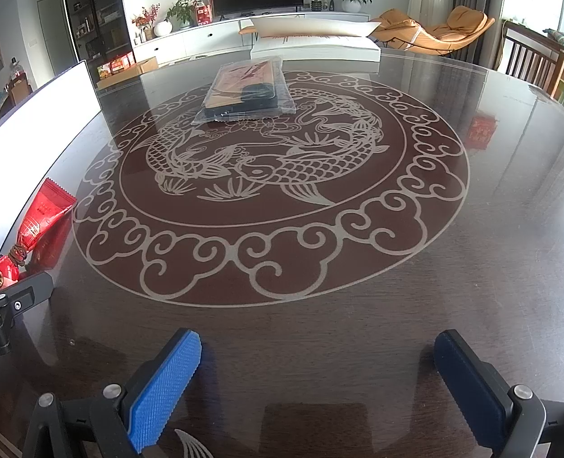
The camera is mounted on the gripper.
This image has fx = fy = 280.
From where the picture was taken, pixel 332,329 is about 0.12 m away.
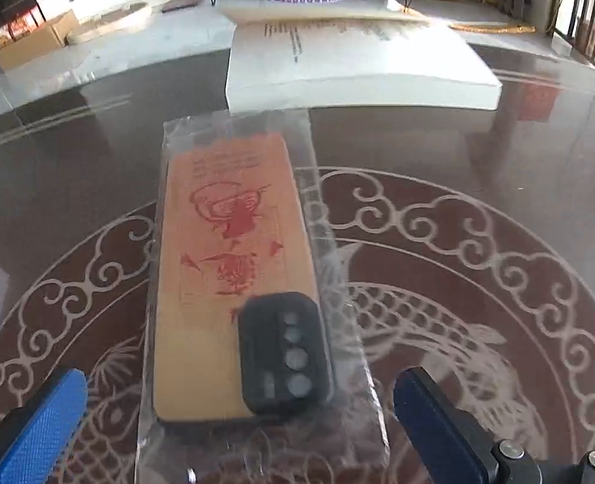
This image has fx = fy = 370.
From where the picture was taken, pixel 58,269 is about 0.18 m away.
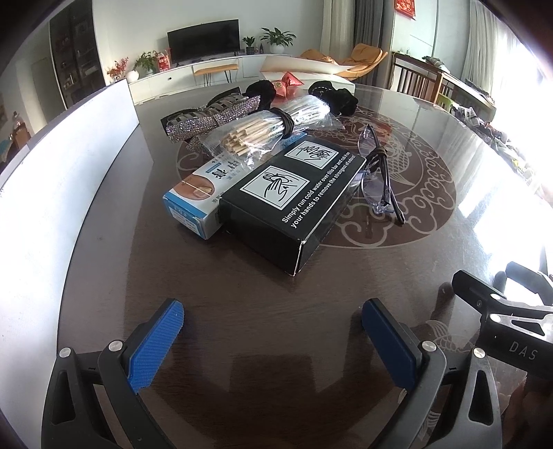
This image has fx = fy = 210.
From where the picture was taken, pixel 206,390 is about 0.08 m away.
